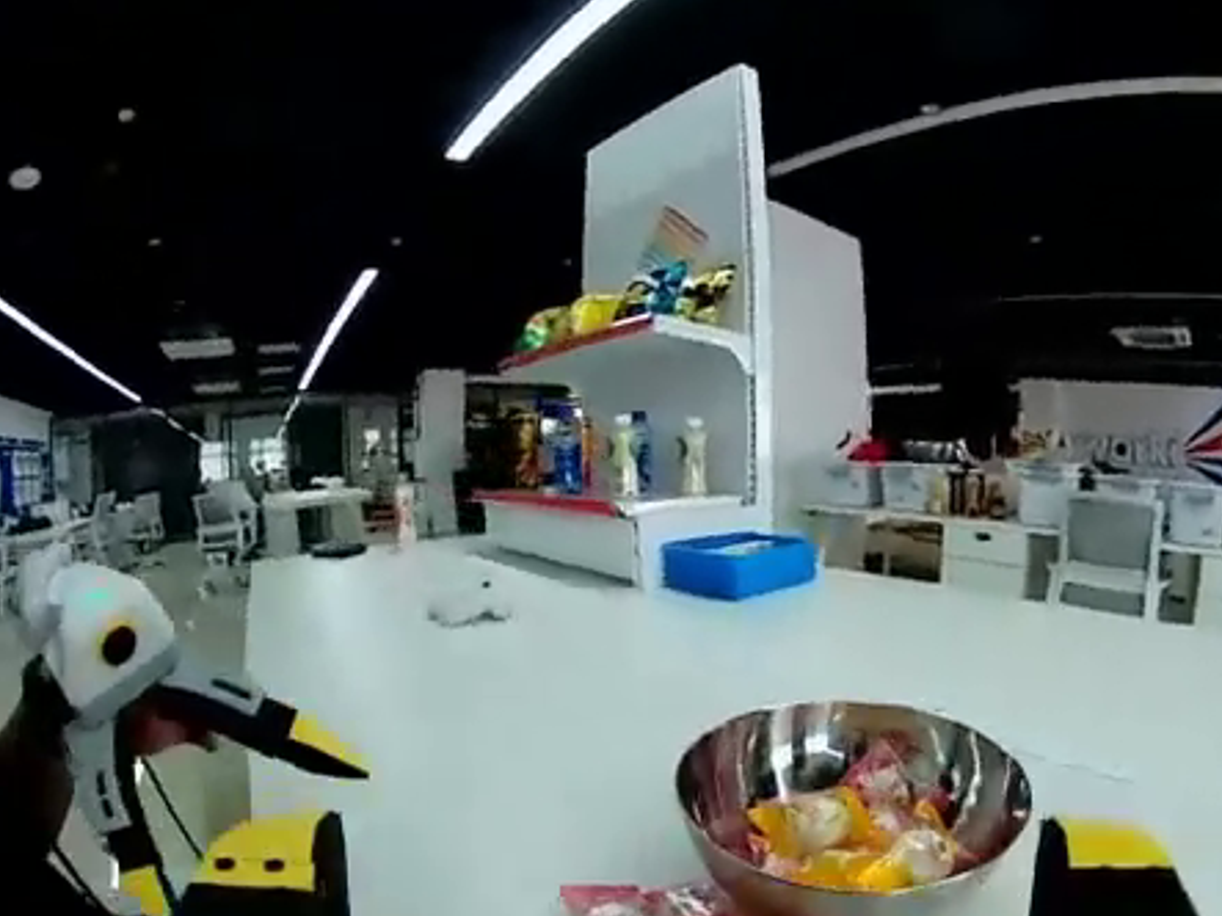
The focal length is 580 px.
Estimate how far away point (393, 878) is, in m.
0.302
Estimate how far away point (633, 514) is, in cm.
110.6
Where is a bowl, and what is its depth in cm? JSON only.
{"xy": [798, 749], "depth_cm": 37.2}
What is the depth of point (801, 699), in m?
0.606
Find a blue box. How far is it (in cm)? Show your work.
Position in the image: (699, 564)
Opposite edges: (666, 566), (815, 566)
Span in pixels = 815 − 666 = 149 px
Physical span ≈ 30.4 cm
Distance from the camera = focal length × physical span ÷ span in pixels = 580 × 30.4 ÷ 149 = 118.3 cm
